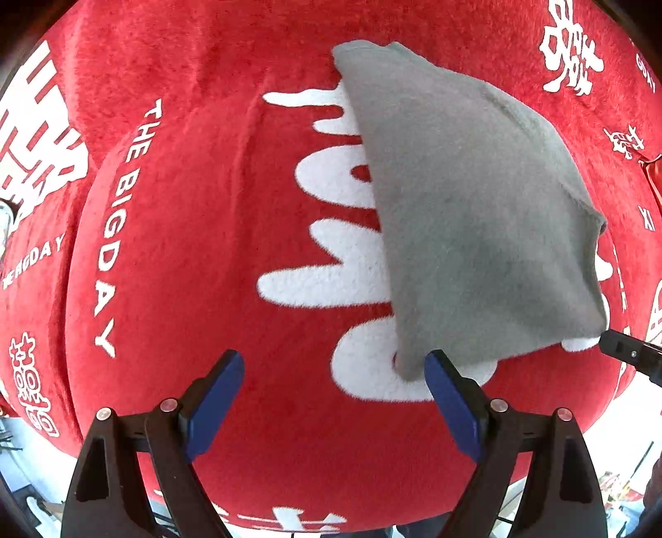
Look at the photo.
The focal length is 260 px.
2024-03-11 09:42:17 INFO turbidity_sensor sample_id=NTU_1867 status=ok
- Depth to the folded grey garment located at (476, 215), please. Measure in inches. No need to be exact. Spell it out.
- Six inches.
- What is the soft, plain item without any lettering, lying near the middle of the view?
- A folded grey cloth
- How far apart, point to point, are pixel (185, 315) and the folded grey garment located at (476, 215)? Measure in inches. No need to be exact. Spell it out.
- Nine inches.
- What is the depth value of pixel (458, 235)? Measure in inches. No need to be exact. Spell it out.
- Six inches.
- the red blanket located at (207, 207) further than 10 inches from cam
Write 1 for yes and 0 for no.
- 0
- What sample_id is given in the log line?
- NTU_1867
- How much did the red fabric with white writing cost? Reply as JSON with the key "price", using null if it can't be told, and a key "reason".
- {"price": null, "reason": "The photo does not show what the fabric cost."}
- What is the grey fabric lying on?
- A red cloth with white lettering
